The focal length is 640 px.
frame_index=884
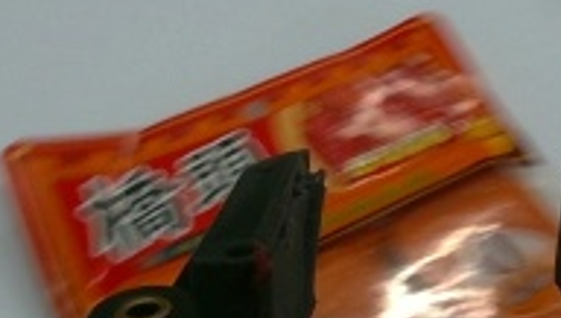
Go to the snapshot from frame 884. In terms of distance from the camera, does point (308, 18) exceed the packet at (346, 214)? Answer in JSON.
{"estimate": true}
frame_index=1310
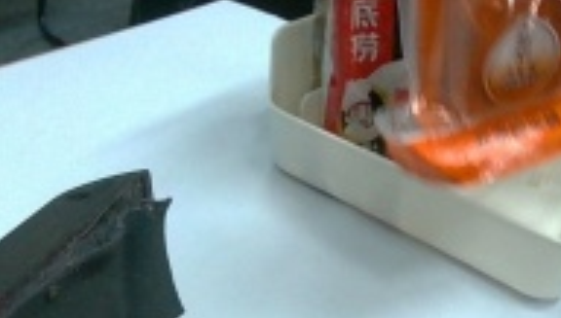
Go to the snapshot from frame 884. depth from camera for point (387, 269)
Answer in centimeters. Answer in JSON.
{"estimate_cm": 20.0}
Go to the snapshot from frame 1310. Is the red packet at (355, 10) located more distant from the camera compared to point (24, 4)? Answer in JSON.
{"estimate": false}
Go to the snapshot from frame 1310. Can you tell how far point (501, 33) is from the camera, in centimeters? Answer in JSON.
{"estimate_cm": 23.7}
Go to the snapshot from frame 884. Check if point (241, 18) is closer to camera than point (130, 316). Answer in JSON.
{"estimate": false}
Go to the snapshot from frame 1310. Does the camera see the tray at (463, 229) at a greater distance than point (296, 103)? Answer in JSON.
{"estimate": false}
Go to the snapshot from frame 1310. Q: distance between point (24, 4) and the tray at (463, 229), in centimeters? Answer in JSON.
{"estimate_cm": 217.8}
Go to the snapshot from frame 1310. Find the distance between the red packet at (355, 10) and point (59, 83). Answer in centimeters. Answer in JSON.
{"estimate_cm": 25.7}
